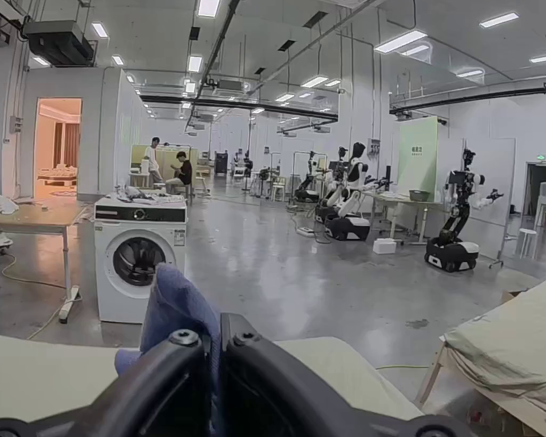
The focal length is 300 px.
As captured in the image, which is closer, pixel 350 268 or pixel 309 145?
pixel 350 268

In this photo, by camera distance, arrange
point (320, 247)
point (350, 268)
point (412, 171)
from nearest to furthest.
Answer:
1. point (350, 268)
2. point (320, 247)
3. point (412, 171)

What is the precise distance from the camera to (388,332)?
7.007ft

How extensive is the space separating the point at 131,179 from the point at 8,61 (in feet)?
13.02

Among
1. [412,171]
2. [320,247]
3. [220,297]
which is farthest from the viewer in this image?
[412,171]

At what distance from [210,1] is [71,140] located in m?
4.67

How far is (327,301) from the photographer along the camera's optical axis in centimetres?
263.9

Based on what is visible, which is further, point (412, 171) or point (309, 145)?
point (309, 145)

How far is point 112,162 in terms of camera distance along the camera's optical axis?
5.87 metres

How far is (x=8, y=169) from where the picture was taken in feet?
15.33

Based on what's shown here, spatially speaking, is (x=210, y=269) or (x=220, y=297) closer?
(x=220, y=297)

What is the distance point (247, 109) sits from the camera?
785.2cm

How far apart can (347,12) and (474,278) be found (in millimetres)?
6693

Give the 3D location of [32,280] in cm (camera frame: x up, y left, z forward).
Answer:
(-61.7, 207.5, 207.4)

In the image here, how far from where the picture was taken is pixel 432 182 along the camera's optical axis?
4.58m

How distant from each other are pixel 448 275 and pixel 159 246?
3.31 m

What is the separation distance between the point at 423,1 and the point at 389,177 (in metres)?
4.25

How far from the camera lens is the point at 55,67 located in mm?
4987

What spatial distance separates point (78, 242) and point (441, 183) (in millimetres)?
5533

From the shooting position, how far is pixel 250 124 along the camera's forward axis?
7.98 metres

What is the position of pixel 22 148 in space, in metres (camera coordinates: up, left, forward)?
(1.453, 5.577, 5.063)

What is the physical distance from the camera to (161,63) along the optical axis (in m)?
8.18

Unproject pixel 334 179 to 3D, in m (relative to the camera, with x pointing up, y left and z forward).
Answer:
(0.762, -1.253, 6.061)
